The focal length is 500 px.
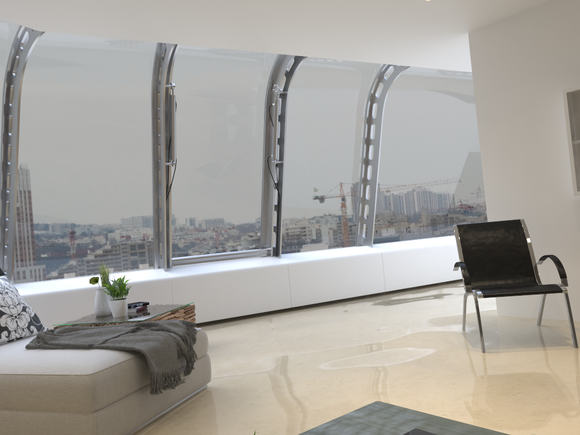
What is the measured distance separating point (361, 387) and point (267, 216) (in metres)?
3.85

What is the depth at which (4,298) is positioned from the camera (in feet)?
11.3

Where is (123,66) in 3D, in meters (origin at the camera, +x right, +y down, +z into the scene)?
(-1.83, -1.66, 5.52)

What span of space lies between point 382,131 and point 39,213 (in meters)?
4.51

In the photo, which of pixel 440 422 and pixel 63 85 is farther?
pixel 63 85

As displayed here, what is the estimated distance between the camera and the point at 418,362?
3.63 m

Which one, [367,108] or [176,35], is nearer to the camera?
[176,35]

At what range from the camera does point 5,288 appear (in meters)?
3.55

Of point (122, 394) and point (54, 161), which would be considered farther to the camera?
point (54, 161)

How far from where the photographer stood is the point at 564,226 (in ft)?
14.9

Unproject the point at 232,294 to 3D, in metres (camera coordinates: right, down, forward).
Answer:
(-0.71, 0.95, 6.19)

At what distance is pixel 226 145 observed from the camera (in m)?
6.40

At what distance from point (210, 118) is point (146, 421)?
417cm

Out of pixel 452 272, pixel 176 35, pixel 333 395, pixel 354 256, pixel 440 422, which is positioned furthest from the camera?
pixel 452 272

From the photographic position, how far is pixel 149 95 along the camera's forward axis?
19.1ft

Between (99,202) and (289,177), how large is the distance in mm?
2487

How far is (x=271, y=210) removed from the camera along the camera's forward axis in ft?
21.9

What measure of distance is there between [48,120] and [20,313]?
2.66m

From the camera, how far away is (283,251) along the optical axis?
7.13m

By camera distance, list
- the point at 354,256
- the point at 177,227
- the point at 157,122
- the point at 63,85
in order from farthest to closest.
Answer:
the point at 354,256 → the point at 177,227 → the point at 157,122 → the point at 63,85

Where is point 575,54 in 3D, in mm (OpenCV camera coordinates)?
(2508, -1429, 4409)

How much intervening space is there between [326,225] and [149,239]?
2569 mm

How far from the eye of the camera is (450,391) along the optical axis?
9.73 ft
